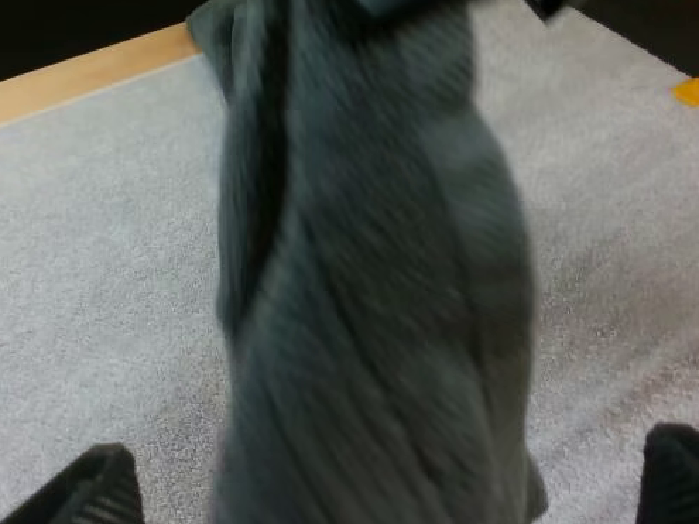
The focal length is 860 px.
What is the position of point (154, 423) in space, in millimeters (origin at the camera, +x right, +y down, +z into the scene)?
(-104, 86, 461)

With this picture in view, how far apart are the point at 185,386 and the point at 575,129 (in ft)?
1.207

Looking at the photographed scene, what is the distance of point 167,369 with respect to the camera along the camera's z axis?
48.6cm

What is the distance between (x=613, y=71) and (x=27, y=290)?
49.5 cm

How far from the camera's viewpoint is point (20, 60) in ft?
2.307

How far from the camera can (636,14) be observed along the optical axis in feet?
2.638

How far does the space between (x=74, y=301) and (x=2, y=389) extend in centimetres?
7.0

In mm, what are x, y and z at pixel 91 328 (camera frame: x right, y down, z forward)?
(-151, 39, 504)

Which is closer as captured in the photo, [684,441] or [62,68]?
[684,441]

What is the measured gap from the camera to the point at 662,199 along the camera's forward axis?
24.17 inches

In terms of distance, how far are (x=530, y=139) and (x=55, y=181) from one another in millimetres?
345

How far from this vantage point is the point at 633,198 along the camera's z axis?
2.013 ft

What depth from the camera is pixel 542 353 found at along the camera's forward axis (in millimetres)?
508

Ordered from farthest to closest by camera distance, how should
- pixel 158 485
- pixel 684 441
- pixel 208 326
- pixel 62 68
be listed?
pixel 62 68
pixel 208 326
pixel 158 485
pixel 684 441

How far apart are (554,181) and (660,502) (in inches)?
21.40

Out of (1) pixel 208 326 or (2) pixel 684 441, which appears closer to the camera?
(2) pixel 684 441

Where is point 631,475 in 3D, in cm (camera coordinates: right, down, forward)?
(14.9, 11.3, 45.3)

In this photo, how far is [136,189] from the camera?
0.591 meters

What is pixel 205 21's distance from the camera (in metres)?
0.707

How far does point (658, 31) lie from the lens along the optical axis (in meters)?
0.785

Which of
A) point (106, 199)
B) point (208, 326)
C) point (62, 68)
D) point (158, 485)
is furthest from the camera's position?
point (62, 68)

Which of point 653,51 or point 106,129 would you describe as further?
point 653,51

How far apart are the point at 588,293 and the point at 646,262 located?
0.176ft
